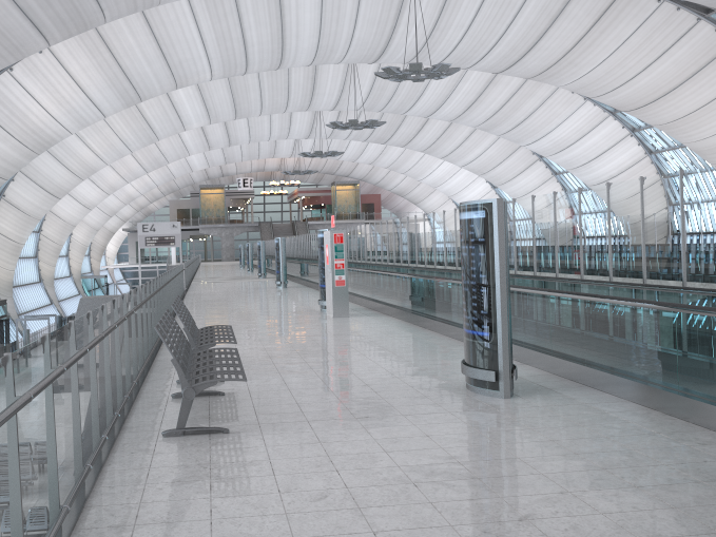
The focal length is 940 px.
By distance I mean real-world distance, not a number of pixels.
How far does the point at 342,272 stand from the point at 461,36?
3253cm

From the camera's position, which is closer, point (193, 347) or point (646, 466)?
point (646, 466)

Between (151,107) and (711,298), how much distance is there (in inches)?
2254

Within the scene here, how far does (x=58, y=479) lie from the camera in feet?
16.6

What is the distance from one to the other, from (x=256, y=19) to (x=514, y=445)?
4117 cm

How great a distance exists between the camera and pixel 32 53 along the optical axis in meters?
33.0

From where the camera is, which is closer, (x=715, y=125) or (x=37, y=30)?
(x=37, y=30)

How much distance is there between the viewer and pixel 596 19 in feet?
156

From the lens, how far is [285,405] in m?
8.86

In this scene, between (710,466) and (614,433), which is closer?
(710,466)

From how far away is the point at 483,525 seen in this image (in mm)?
4935

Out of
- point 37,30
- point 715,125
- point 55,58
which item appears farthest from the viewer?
point 715,125

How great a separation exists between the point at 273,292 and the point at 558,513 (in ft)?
87.1

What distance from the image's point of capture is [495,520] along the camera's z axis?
502 centimetres

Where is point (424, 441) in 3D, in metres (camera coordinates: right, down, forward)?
(0.50, 1.29, 7.06)

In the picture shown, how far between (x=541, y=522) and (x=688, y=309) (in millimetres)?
3235

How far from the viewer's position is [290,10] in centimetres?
4513

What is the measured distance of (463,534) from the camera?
189 inches

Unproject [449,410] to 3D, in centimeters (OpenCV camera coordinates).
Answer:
(81, 125, 830)

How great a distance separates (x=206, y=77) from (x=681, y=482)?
47.5 metres

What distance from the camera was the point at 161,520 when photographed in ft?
17.1

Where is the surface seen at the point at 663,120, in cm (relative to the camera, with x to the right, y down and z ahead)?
(1783, -862, 5471)

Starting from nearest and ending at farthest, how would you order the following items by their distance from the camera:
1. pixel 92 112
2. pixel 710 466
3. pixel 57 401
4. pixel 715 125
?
pixel 57 401, pixel 710 466, pixel 92 112, pixel 715 125
